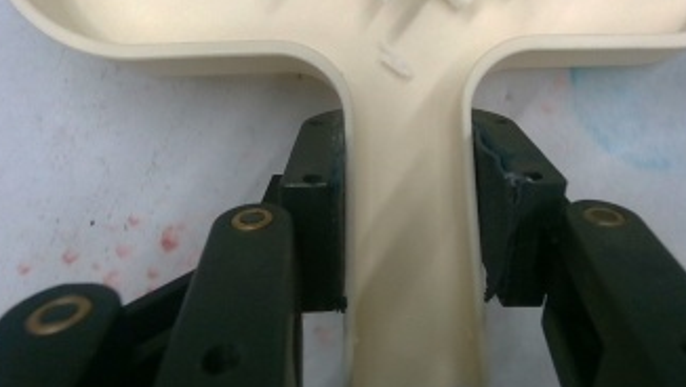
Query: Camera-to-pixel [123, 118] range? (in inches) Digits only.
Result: 4.8
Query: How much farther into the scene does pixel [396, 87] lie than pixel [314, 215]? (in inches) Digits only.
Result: 1.1
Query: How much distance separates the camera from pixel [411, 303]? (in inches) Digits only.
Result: 3.7
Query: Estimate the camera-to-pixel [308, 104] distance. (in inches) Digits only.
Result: 4.4
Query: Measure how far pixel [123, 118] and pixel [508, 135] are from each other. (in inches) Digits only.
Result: 3.8
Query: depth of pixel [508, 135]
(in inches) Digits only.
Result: 3.3
